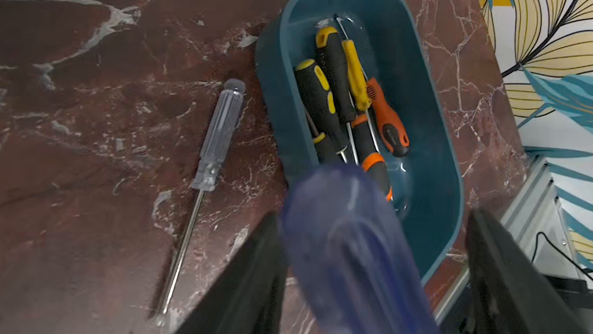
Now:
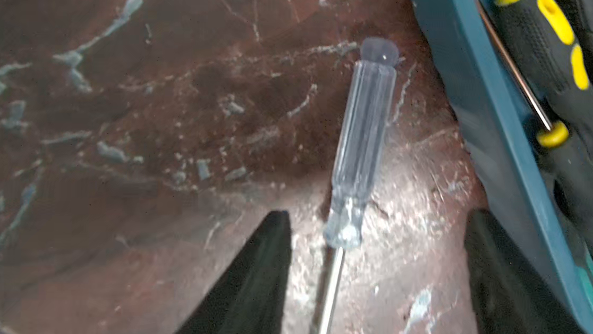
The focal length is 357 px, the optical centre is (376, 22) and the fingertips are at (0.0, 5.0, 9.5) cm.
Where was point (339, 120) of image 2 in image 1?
[207, 123]
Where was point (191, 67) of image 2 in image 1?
[122, 83]
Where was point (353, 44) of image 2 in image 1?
[219, 83]
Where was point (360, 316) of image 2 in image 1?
[204, 243]
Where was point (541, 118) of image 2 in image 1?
[314, 129]
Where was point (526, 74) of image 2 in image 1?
[307, 105]
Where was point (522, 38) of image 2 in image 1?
[306, 86]
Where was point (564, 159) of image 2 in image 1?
[322, 150]
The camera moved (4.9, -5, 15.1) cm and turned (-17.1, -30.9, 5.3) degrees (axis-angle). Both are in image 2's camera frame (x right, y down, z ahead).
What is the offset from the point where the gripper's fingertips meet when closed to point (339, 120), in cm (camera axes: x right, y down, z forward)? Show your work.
In image 1: (207, 123)
Lens distortion: small
Corrected for the turn = (207, 123) rotated by (17.1, 30.9, -5.3) degrees = (418, 13)
Shift in y = 13 − 120 = -107 px
Pixels from centre = 13 − 22 = -9 px
Depth = (focal length × move down − pixels from centre × move ahead) ÷ shift = (357 × (-5) − (-9) × 15.1) ÷ (-107) = (-1785 − (-135.9)) ÷ (-107) = -1649.1 ÷ (-107) = 15.4 cm
Right of the camera ≈ -1.6 cm
Down from the camera ≈ 4.0 cm
From the fingertips = (right, down, depth) − fingertips = (-1.6, 4.0, 15.4) − (0.0, 5.0, 9.5) = (-1.6, -1.0, 5.9) cm
Would closing now pinch that exact spot? no
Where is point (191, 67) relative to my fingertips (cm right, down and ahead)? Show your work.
In image 1: (122, 83)
Lens distortion: small
Corrected for the turn = (122, 83) rotated by (17.1, 30.9, -5.3) degrees = (350, -17)
Shift in x = 350 − 191 = 159 px
Pixels from centre = 350 − 376 = -26 px
Depth = (focal length × move right − pixels from centre × move ahead) ÷ shift = (357 × 4.9 − (-26) × 15.1) ÷ 159 = (1749.3 − (-392.6)) ÷ 159 = 2141.9 ÷ 159 = 13.5 cm
Right of the camera = (x − centre x) × depth ÷ focal length = (191 − 376) × 13.5 ÷ 357 = -7.0 cm
Down from the camera = (y − centre y) × depth ÷ focal length = (67 − 22) × 13.5 ÷ 357 = 1.7 cm
From the fingertips = (right, down, depth) − fingertips = (-7.0, 1.7, 13.5) − (0.0, 5.0, 9.5) = (-7.0, -3.3, 4.0) cm
Would closing now pinch that exact spot? no
